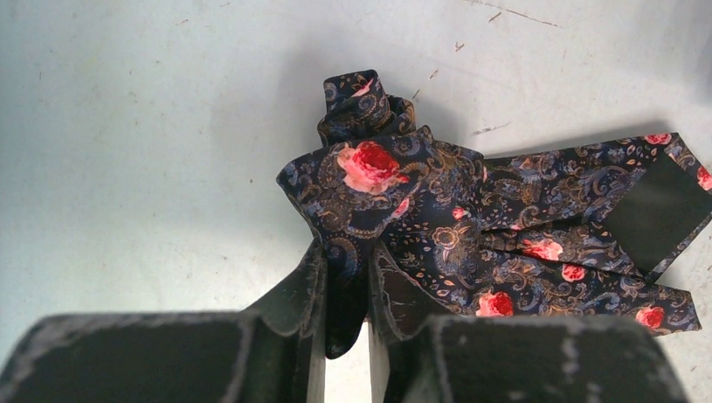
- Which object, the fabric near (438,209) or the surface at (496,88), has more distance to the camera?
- the surface at (496,88)
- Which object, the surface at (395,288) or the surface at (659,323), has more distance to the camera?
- the surface at (659,323)
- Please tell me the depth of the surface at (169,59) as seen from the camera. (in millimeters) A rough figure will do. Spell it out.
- one hundred forty-eight millimetres
